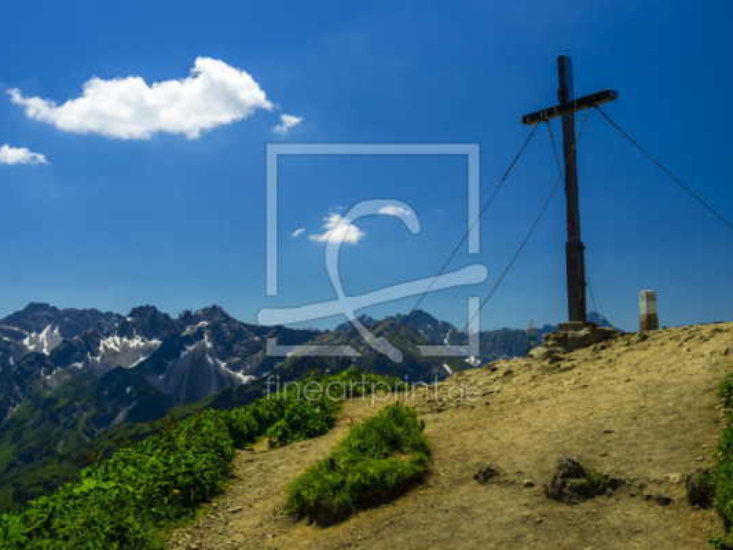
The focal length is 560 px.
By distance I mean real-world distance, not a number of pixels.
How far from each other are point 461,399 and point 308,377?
25.5 ft

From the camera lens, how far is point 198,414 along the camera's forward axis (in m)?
16.8

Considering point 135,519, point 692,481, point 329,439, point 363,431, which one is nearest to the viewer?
point 692,481

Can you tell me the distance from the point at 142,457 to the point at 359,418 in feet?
18.5

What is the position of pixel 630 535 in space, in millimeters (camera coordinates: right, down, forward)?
(3418, 3377, 7229)

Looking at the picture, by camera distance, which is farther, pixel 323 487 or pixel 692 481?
pixel 323 487

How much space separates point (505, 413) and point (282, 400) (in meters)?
7.67

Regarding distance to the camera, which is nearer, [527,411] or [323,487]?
[323,487]

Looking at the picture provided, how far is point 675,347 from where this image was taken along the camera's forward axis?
1384 cm

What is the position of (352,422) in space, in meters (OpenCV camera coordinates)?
(-0.36, 3.97, 15.03)

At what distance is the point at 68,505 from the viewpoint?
9516mm

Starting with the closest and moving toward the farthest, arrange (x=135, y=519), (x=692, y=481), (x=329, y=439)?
(x=692, y=481), (x=135, y=519), (x=329, y=439)

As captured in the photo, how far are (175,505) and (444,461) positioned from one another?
510 centimetres

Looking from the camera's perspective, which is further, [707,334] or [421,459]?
[707,334]

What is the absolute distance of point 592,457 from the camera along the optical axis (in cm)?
930

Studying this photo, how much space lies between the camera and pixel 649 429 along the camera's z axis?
32.3 feet

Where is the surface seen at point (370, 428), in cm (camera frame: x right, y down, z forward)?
(9, 328, 1198)

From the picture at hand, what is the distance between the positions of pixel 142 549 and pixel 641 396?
31.5 feet

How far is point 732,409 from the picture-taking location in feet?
31.3

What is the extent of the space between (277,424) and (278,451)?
4.53 feet

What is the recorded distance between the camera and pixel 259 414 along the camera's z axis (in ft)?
57.0

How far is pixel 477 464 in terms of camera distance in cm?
1038

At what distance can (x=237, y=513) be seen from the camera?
10.6 metres
